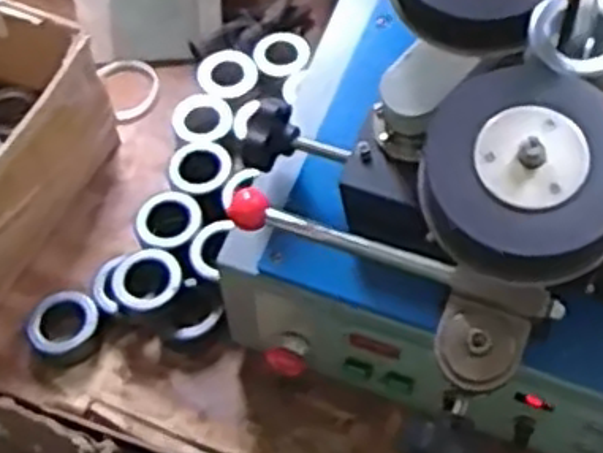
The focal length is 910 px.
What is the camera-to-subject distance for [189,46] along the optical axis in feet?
3.692

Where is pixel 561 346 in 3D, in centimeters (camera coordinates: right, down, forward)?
(21.3, 9.7, 73.0)

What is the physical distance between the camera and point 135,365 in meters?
0.948

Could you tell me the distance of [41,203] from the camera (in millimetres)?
953

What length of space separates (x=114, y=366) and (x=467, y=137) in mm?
514

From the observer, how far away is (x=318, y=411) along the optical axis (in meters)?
0.926

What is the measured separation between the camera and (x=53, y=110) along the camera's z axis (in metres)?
0.915

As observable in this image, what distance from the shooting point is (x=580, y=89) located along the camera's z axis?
57.4 cm

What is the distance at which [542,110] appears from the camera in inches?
22.12

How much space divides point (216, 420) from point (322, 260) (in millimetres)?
232

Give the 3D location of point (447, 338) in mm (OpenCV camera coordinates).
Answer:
(103, 77, 633)

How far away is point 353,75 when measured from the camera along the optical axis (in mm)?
865

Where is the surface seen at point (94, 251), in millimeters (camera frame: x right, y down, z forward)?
(-221, 24, 1031)

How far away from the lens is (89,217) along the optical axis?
3.461 ft
